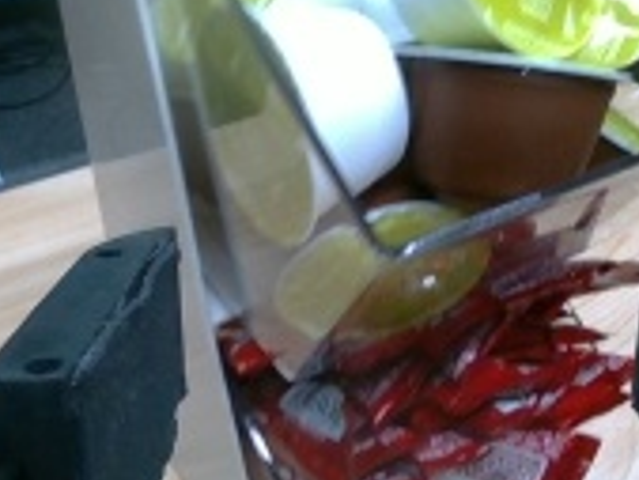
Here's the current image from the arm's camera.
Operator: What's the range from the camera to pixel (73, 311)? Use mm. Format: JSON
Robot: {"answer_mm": 82}
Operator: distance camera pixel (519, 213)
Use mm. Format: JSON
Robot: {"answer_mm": 155}
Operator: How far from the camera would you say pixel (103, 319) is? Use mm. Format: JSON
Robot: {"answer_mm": 80}
